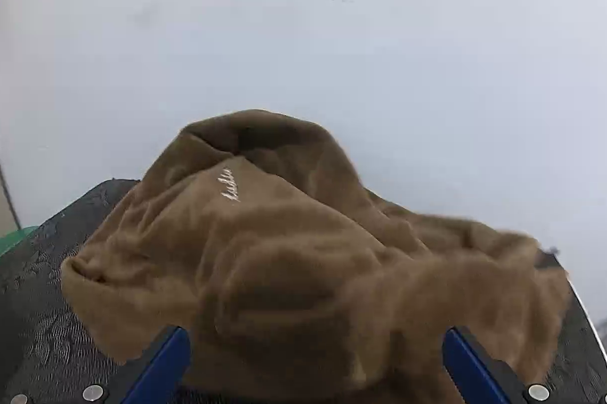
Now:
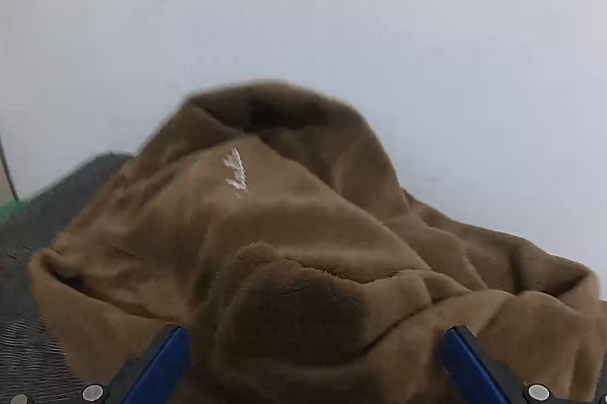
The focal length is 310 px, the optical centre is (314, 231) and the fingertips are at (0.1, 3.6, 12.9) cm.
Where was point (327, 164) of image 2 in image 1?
[303, 175]
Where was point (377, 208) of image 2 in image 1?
[344, 206]
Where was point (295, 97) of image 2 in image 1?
[272, 123]
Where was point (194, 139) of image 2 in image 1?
[193, 162]
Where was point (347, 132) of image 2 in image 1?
[316, 147]
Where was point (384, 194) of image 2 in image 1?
[349, 194]
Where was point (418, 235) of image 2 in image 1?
[379, 225]
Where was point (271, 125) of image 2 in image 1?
[255, 147]
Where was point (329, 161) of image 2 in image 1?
[304, 172]
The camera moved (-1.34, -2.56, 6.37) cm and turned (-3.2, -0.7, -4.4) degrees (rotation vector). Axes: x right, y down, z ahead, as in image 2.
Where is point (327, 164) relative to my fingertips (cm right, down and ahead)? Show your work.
In image 1: (303, 175)
Lens distortion: too large to triangulate
Depth by eye ≈ 24.6 cm
Right of the camera = (x - centre x) * depth / focal length = (327 - 314) * 24.6 / 310 = 1.0 cm
Down from the camera = (y - centre y) * depth / focal length = (164 - 231) * 24.6 / 310 = -5.3 cm
Offset = (right, down, depth) - fingertips = (1.0, -5.3, 24.6) - (0.1, 3.6, 12.9) = (0.9, -8.9, 11.7) cm
Between the fingers? no
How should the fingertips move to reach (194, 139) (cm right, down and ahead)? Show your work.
In image 1: (193, 162)
Lens distortion: too large to triangulate
Depth by eye ≈ 26.0 cm
Right of the camera ≈ -11.0 cm
Down from the camera ≈ -8.5 cm
Offset = (right, down, depth) - fingertips = (-11.0, -8.5, 26.0) - (0.1, 3.6, 12.9) = (-11.1, -12.1, 13.1) cm
Between the fingers? no
